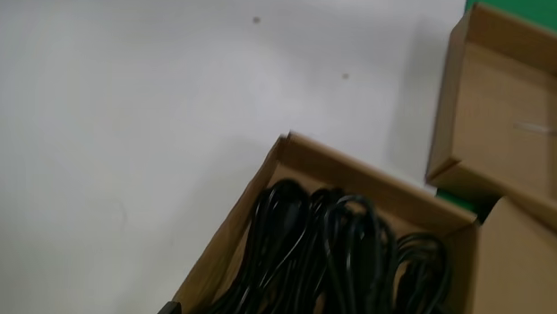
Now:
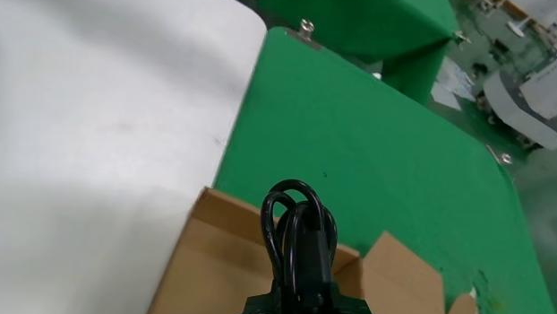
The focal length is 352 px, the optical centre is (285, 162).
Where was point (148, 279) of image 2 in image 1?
[436, 68]
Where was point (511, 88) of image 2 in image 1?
out of view
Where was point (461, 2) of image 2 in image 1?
out of view
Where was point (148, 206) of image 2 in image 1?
[424, 26]
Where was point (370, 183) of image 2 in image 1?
out of view
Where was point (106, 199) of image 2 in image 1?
[397, 21]
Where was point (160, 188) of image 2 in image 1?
[429, 16]
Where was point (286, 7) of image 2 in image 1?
out of view
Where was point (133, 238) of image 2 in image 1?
[420, 44]
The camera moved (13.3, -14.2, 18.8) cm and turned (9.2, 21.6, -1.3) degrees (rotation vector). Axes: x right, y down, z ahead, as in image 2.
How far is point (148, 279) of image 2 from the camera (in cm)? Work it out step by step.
Same point in image 1: (436, 68)
Lens distortion: small
Corrected for the turn = (436, 68) rotated by (-9.2, -21.6, 1.3) degrees = (294, 134)
Shift in x = 294 - 148 = 146 px
Pixels from centre = 294 - 285 = 9 px
Depth = (focal length × move right - pixels from centre × move ahead) / shift = (352 × 13.3 - 9 × 18.8) / 146 = (4681.6 - 169.2) / 146 = 4512.4 / 146 = 30.9 cm
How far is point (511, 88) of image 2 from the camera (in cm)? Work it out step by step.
Same point in image 1: out of view, so can't triangulate
Depth ≈ 273.3 cm
